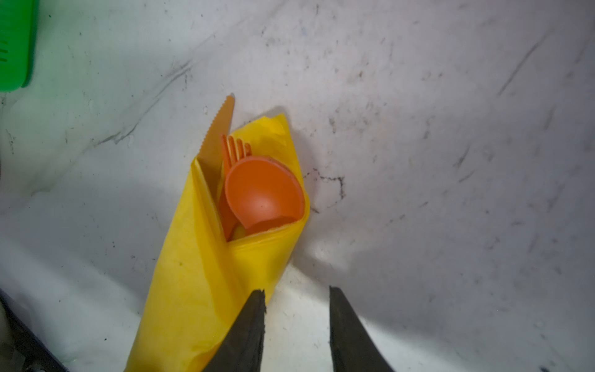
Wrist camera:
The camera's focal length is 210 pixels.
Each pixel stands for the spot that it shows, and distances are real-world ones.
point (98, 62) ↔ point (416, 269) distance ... 25.0 centimetres
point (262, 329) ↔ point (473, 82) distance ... 12.4 centimetres
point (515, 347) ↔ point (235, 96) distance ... 16.4 centimetres
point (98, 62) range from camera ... 16.2 centimetres
